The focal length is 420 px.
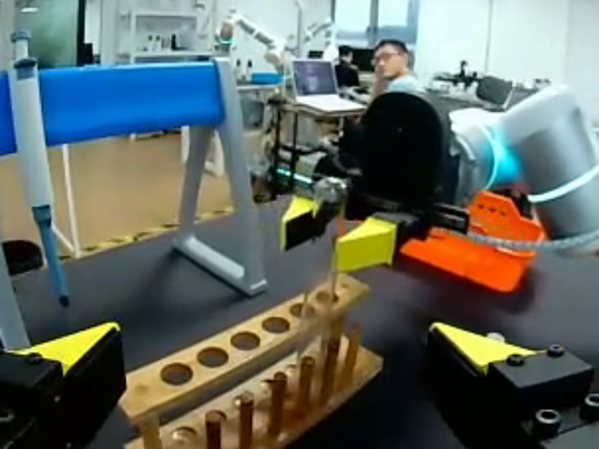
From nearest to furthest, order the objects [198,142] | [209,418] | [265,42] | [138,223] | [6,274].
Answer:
[209,418]
[6,274]
[198,142]
[138,223]
[265,42]

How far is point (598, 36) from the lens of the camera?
3535 mm

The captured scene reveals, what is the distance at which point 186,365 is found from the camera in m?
0.266

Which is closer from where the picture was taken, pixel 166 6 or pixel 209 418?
pixel 209 418

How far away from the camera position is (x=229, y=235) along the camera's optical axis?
0.646 meters

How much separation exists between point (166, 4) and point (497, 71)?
410.1 centimetres

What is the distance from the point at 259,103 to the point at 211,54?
2.904 feet

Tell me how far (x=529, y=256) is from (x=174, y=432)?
0.468 metres

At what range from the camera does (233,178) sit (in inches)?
18.50

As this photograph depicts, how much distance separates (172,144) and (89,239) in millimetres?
2264

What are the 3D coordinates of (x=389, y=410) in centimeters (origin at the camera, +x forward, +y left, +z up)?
(34.5, -8.1, -16.9)

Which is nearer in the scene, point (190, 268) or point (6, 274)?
point (6, 274)

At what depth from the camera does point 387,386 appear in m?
0.374

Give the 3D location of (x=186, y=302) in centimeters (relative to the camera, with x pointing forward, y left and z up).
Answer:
(47.2, 13.1, -9.3)

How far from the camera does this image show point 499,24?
4304 millimetres

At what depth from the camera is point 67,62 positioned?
4.907m

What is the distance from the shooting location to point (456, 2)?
460.9 cm

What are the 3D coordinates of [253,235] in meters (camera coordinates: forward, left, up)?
(0.493, 0.054, -0.013)

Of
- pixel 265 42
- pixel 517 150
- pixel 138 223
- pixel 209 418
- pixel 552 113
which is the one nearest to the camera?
pixel 209 418

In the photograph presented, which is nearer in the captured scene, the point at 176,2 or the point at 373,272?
the point at 373,272

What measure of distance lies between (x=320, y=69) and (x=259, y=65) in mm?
1704

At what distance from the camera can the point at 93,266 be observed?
20.16 inches

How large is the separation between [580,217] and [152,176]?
10.599 feet
